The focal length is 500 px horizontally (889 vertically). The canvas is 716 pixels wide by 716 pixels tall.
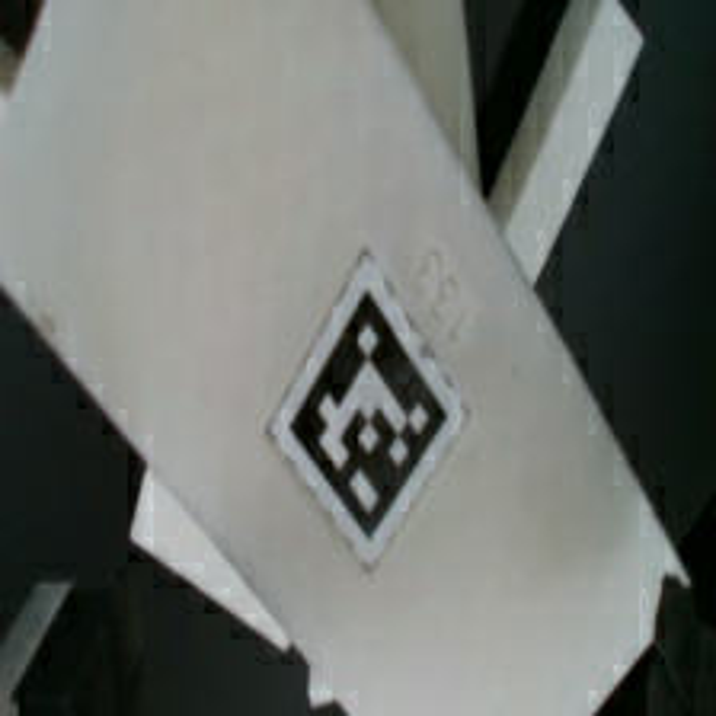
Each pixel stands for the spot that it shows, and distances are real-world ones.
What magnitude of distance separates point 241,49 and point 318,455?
0.130ft

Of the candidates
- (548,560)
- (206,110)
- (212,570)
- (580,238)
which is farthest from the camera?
(580,238)

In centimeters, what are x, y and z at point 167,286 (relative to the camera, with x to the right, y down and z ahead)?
(-3.1, -0.6, 8.1)

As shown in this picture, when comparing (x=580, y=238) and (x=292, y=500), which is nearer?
(x=292, y=500)

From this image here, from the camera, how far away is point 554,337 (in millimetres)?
86

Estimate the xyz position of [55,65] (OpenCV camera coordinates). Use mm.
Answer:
(-44, -23, 73)

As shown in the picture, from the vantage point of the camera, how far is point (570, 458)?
0.091 metres

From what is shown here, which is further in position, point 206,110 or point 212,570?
point 212,570

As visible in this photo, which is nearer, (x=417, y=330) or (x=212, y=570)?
(x=417, y=330)

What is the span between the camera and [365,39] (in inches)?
2.93

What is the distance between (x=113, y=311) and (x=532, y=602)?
0.081m

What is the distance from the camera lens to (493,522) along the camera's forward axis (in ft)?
0.308

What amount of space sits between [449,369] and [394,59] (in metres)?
0.030

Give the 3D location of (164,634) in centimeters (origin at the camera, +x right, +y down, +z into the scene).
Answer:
(-11.7, 9.3, 29.8)

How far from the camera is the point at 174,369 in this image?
0.276 feet

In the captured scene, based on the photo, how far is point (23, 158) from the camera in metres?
0.075

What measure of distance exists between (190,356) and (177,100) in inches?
0.91

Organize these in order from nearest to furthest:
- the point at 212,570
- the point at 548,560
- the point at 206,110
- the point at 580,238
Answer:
the point at 206,110 → the point at 548,560 → the point at 212,570 → the point at 580,238

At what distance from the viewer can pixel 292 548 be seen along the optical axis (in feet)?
0.305

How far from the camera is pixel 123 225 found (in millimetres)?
78

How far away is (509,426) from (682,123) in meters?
0.218

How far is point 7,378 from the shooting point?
260 mm

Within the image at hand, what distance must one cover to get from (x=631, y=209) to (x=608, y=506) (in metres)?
0.195
